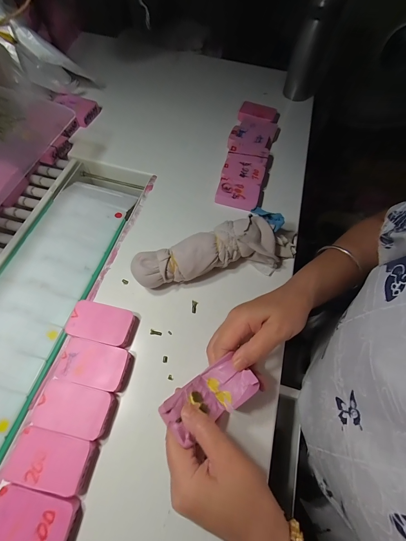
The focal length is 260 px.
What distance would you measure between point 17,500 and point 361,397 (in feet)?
1.054

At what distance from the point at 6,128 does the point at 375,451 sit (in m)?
0.520

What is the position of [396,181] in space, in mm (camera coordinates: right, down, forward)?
(839, -385, 1116)

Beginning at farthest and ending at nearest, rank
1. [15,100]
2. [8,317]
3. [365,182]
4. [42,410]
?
1. [365,182]
2. [15,100]
3. [8,317]
4. [42,410]

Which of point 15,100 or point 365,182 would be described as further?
point 365,182

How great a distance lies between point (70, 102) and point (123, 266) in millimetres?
368

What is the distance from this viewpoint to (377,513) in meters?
0.194

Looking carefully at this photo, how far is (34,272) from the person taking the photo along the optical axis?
0.342 metres

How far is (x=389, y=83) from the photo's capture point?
64.5 cm

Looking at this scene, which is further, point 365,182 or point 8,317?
point 365,182

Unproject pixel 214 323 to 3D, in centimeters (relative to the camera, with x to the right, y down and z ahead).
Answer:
(1.6, 6.9, 33.5)

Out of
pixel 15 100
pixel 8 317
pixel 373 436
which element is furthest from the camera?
pixel 15 100

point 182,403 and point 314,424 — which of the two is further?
point 314,424

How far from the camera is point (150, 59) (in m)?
0.723

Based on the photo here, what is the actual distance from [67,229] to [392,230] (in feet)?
1.404

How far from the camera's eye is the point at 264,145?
47.3 centimetres

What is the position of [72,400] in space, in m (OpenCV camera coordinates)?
(-0.137, 0.136, 0.269)

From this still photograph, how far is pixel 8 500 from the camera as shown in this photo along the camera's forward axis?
23.1 cm

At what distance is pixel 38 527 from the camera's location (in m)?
0.223

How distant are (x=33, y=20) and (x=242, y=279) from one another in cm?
65.5

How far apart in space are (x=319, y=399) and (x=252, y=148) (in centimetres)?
40.5

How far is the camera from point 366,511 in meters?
0.205

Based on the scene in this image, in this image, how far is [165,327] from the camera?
1.074 ft
